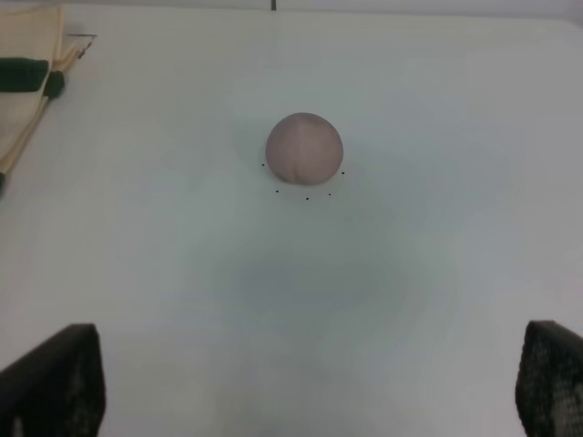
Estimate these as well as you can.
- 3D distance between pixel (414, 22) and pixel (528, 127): 23 centimeters.
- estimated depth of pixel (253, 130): 56 centimeters.
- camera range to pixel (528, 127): 55 centimeters.
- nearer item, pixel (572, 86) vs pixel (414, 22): Pixel (572, 86).
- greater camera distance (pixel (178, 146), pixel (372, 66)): Pixel (372, 66).
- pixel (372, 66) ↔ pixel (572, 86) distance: 21 centimeters.
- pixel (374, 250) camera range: 45 centimeters.
